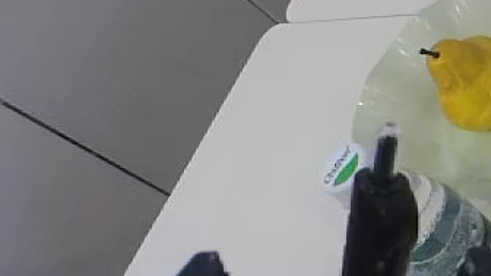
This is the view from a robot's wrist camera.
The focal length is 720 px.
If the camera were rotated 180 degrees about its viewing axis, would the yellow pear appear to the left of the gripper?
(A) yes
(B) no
(A)
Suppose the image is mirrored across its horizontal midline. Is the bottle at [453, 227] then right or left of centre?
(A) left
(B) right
(B)
